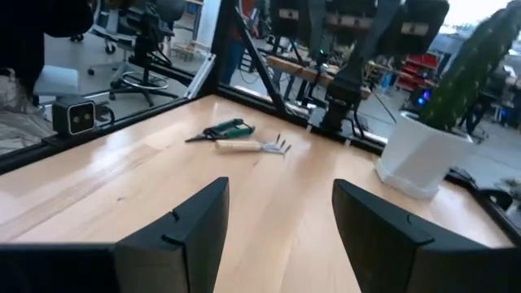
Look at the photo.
How far away is the wooden tool handle from the hand's fingertips? Round it. Answer: The wooden tool handle is located 38 centimetres from the end effector's fingertips.
